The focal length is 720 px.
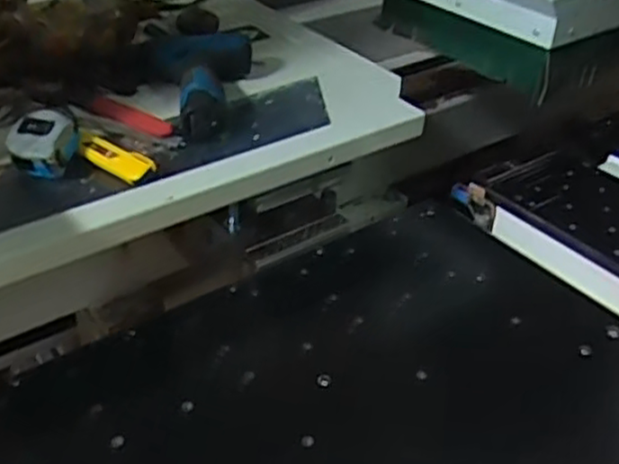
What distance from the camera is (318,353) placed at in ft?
2.50

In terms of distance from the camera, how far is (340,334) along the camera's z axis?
779mm

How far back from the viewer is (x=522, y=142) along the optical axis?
57.95 inches

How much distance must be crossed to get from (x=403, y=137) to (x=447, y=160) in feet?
1.92

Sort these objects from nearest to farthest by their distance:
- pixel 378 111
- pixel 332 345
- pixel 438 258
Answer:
pixel 332 345 → pixel 438 258 → pixel 378 111

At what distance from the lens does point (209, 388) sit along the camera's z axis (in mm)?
720

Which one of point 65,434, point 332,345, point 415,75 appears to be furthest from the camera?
point 415,75

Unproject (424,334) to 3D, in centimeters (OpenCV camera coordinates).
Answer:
(12.6, 11.3, 79.7)

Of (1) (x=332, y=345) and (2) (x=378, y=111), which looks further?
(2) (x=378, y=111)

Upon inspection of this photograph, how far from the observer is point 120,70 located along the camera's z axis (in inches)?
38.11

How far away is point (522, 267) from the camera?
892 millimetres

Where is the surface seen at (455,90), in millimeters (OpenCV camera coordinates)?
(265, -258, 1318)

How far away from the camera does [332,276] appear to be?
843 millimetres

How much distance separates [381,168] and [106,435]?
2.604 ft

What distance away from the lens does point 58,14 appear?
0.99m

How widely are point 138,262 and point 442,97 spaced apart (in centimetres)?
61.1

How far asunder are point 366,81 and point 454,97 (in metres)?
0.37

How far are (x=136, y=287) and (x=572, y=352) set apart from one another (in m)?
0.64

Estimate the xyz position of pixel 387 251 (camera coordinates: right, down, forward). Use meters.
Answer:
(0.095, 0.024, 0.886)

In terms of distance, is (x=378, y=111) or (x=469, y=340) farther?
(x=378, y=111)

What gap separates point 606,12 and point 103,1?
2.168 feet

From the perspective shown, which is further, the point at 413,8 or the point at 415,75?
the point at 415,75

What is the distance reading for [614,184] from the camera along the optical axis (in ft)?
3.23
